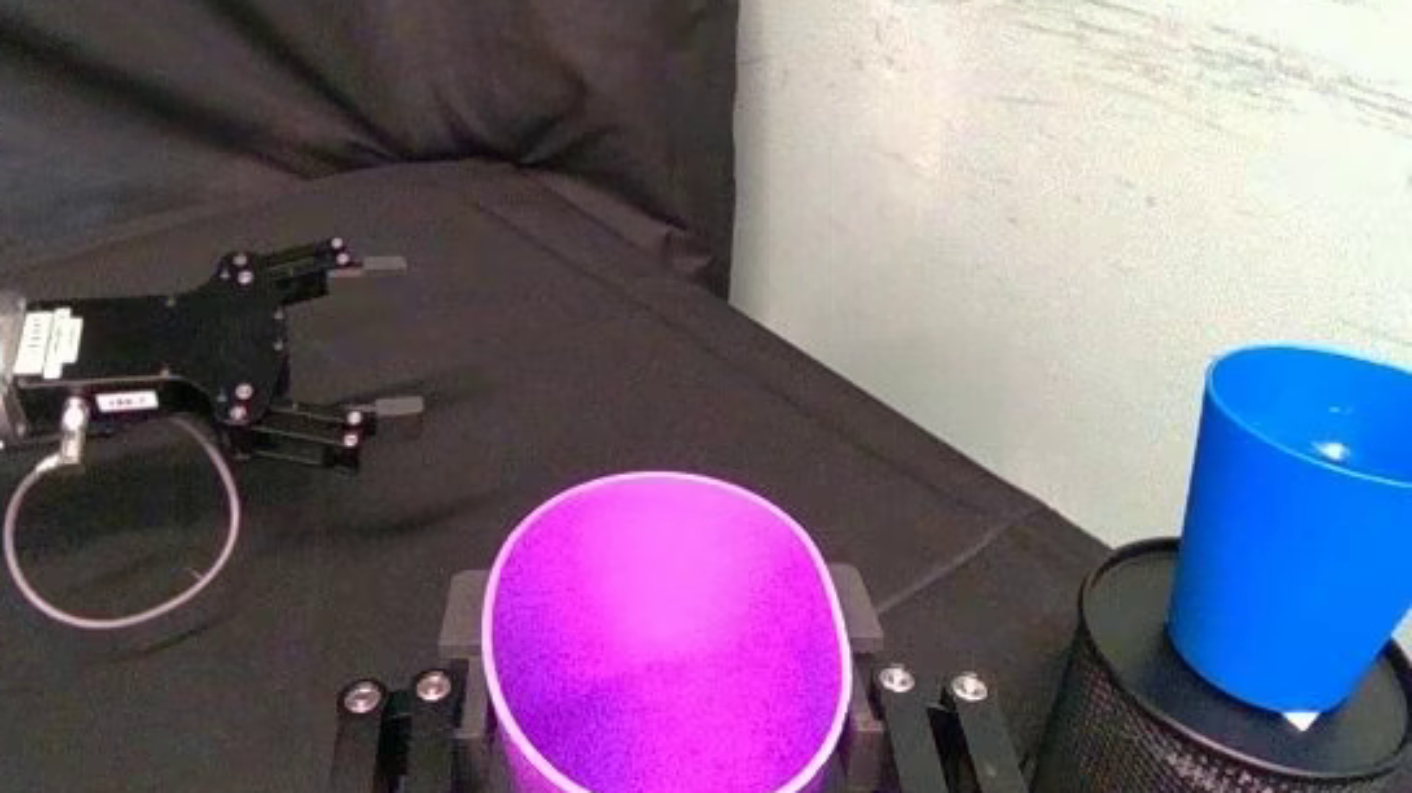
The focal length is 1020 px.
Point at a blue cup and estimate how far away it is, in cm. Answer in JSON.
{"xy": [1294, 574], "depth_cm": 24.5}
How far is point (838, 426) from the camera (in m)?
0.544
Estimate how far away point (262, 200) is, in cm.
81.5
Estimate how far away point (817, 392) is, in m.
0.574
